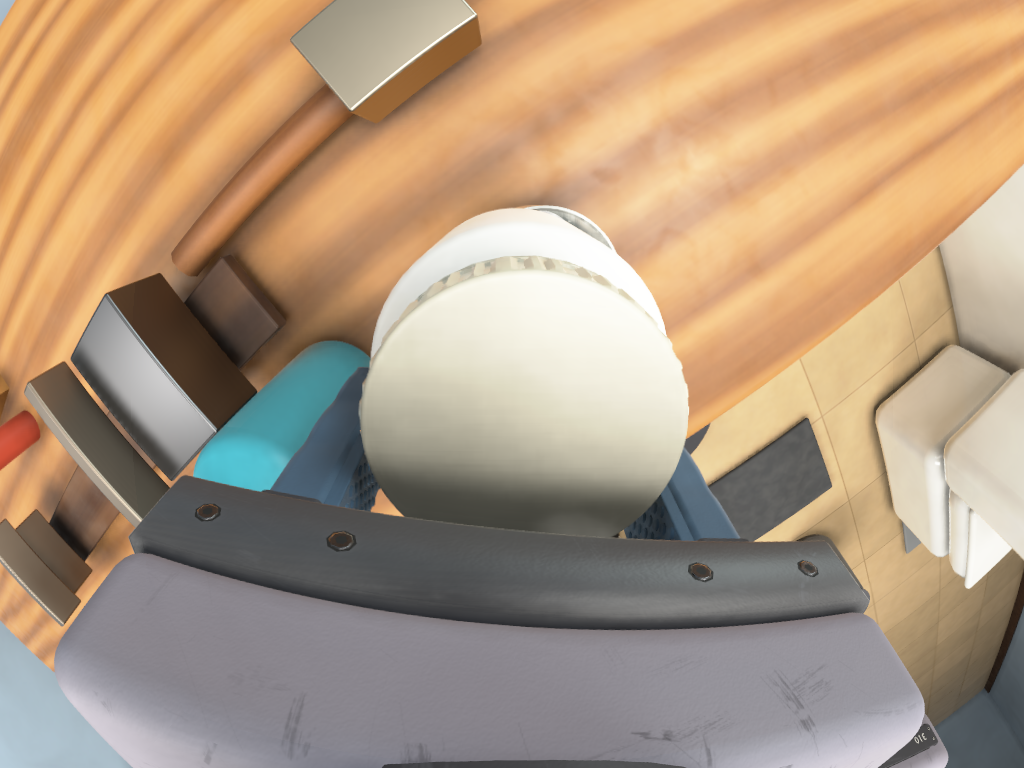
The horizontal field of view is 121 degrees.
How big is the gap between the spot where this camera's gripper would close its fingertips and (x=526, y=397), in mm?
116

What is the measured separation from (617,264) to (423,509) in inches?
2.83

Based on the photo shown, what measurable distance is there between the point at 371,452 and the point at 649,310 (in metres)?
0.07

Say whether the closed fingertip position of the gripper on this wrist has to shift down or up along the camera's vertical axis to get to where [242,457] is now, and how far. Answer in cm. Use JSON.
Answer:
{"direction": "down", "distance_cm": 3.6}

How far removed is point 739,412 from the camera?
4.300 feet

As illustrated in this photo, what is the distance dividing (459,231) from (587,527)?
0.261 ft

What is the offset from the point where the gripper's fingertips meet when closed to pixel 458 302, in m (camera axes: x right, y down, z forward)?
(-0.007, -0.008, -0.123)

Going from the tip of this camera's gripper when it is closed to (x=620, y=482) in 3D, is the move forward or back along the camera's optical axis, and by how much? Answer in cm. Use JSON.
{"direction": "back", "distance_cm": 10.8}

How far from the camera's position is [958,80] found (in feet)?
0.71

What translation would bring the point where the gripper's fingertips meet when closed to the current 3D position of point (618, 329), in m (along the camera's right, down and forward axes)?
(0.022, -0.004, -0.121)

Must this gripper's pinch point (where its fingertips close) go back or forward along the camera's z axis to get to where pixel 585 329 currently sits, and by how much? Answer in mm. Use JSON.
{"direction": "back", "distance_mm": 121}

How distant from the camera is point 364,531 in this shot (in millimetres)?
72

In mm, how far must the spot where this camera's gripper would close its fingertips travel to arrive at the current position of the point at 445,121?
155

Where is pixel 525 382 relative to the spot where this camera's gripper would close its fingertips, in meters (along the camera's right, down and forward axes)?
(0.005, 0.006, -0.117)

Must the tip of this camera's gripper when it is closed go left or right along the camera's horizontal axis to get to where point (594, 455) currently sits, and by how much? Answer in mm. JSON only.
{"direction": "right", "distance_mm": 20}

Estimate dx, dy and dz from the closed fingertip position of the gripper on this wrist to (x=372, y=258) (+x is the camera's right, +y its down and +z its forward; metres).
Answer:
(-0.082, -0.070, 0.073)

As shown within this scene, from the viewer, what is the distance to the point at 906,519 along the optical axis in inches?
53.41

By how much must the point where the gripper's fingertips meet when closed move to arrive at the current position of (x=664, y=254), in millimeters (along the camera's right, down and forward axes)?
(97, -74, 75)

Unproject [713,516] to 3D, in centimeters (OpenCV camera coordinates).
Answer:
(4.8, 3.2, 10.6)

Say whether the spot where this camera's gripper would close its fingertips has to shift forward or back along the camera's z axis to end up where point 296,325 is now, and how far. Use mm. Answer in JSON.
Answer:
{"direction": "forward", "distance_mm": 88}
